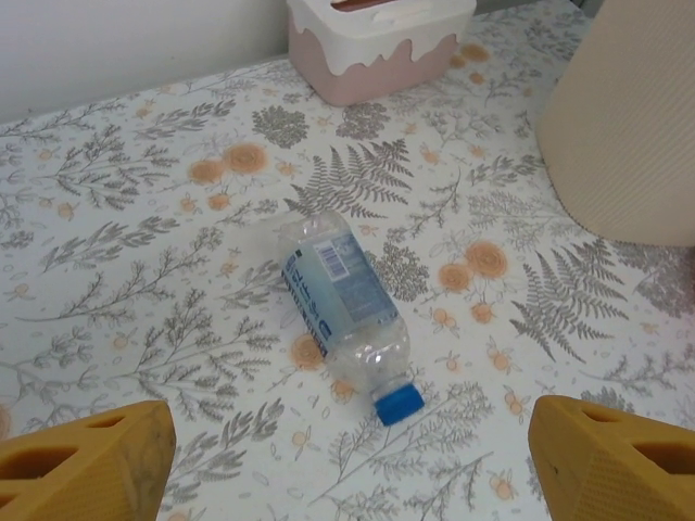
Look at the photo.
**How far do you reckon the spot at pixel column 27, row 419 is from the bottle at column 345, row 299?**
Close to 22.6cm.

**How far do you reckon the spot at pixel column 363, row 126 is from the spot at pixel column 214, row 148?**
Close to 16.0cm.

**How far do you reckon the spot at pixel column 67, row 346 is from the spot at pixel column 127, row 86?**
Close to 31.5cm.

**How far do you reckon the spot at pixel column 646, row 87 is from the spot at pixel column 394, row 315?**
Close to 26.7cm.

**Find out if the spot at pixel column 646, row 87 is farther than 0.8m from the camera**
No.

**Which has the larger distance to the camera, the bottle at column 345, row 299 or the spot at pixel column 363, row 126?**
The spot at pixel column 363, row 126, by depth.

